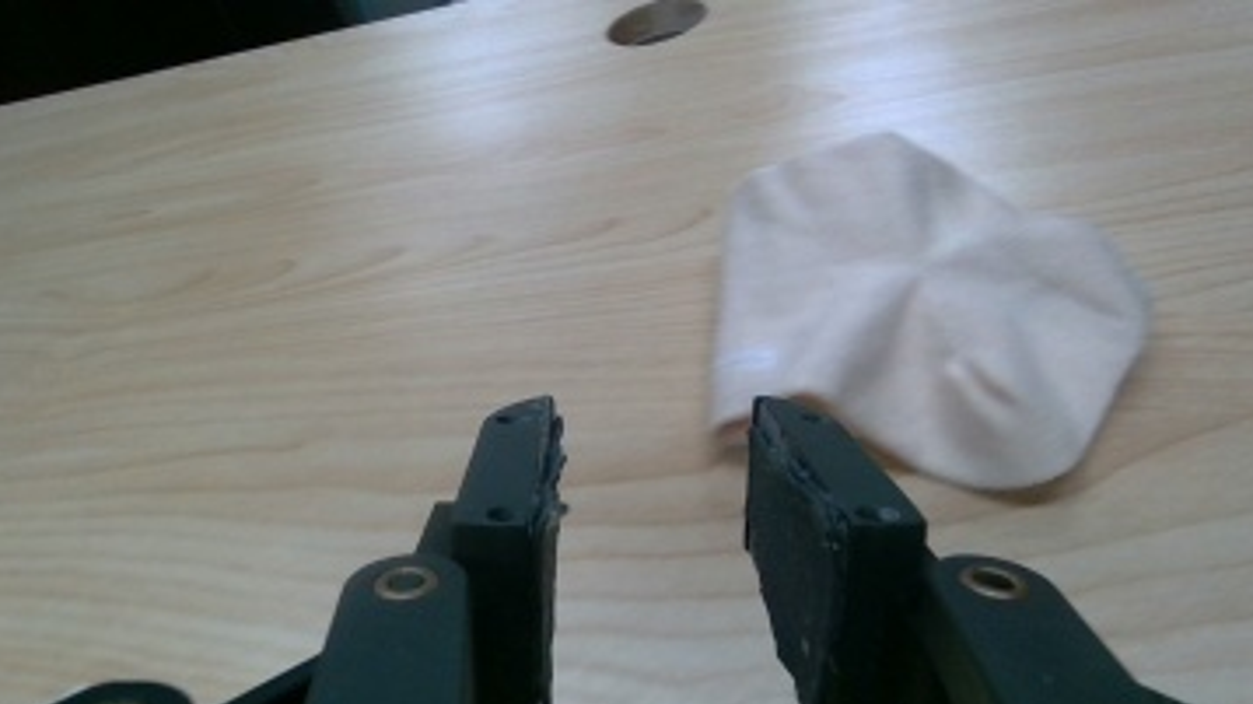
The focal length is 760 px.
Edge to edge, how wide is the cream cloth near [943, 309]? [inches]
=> 3.8
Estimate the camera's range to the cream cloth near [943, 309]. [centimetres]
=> 17.2
